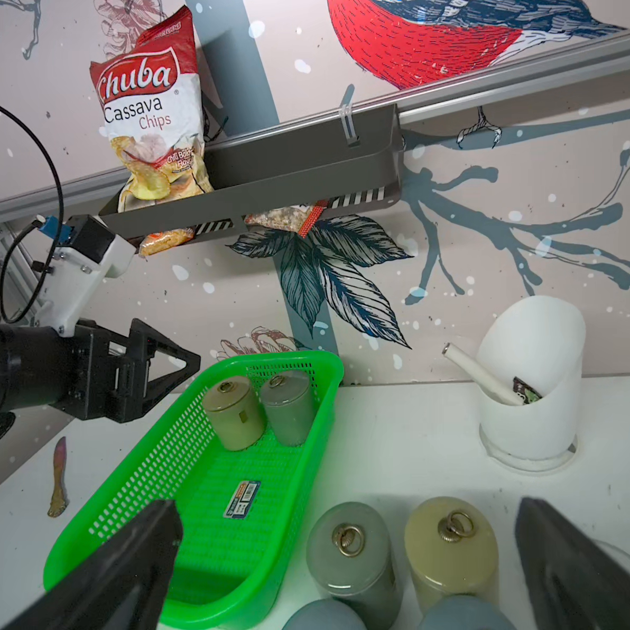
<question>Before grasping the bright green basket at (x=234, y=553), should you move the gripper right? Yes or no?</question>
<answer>no</answer>
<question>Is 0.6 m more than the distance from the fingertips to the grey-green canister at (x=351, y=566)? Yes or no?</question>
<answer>yes</answer>
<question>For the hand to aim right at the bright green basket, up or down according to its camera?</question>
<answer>down</answer>
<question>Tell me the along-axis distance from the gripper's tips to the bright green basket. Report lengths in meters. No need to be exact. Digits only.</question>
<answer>0.20</answer>
